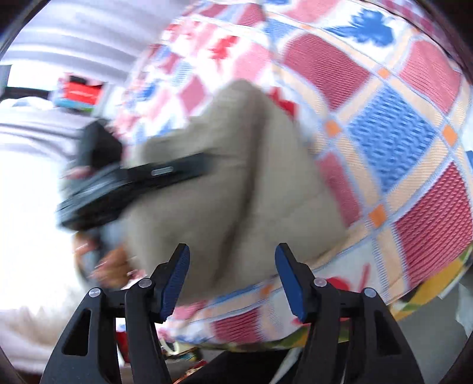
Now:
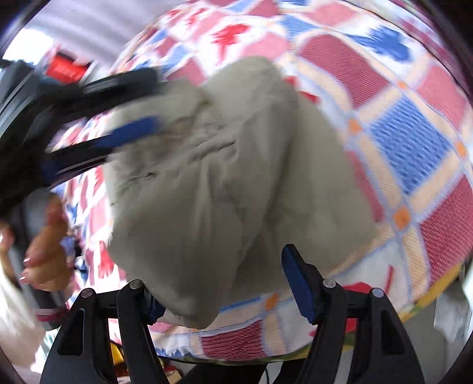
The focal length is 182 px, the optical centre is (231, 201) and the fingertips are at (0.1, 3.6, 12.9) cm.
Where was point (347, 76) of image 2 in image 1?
[325, 77]
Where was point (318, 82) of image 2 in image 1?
[297, 89]
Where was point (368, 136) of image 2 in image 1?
[346, 136]
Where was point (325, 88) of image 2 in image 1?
[304, 94]
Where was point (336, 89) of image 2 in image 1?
[314, 93]
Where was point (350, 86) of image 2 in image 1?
[329, 87]
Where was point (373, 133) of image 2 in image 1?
[351, 132]
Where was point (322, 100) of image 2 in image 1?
[301, 107]
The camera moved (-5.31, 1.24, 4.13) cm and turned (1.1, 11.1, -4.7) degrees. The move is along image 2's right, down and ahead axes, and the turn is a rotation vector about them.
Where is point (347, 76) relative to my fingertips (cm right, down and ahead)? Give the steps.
Match in image 1: (325, 77)
Lens distortion: too large to triangulate
Depth by eye ≈ 16.6 cm
Right of the camera ≈ 15.9 cm
Down from the camera ≈ -17.1 cm
Offset = (right, down, depth) − fingertips = (15.9, -17.1, 16.6) − (0.1, 3.6, 12.9) = (15.8, -20.7, 3.7) cm
Between the fingers? no
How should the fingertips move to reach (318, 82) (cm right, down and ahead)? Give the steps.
Match in image 1: (297, 89)
Lens distortion: too large to triangulate
Depth by eye ≈ 18.4 cm
Right of the camera ≈ 11.6 cm
Down from the camera ≈ -15.9 cm
Offset = (right, down, depth) − fingertips = (11.6, -15.9, 18.4) − (0.1, 3.6, 12.9) = (11.5, -19.5, 5.5) cm
Between the fingers? no
